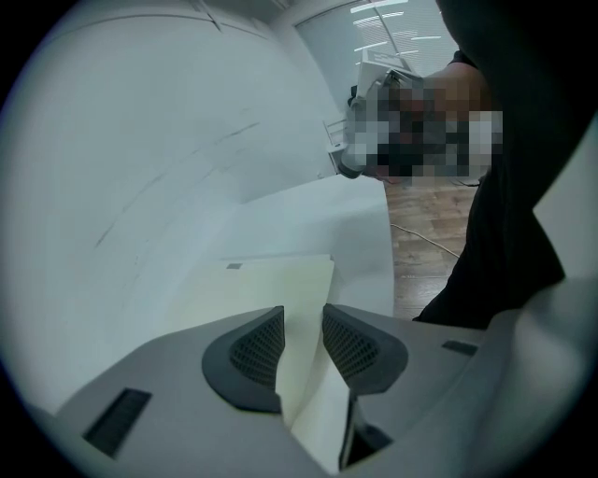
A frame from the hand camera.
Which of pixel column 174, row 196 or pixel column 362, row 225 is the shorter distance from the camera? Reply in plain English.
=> Pretty sure it's pixel column 362, row 225.
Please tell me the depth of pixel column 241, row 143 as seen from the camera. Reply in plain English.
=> About 65.3 centimetres from the camera.
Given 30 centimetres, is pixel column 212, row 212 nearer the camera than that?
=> no
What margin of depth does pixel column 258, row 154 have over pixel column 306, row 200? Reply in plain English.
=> It's 37.1 centimetres farther away.
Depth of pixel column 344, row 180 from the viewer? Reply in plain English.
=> 37.3 centimetres, roughly.
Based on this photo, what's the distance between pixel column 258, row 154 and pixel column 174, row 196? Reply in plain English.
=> roughly 54.2 centimetres
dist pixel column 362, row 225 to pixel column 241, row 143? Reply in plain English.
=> Roughly 77.9 centimetres.
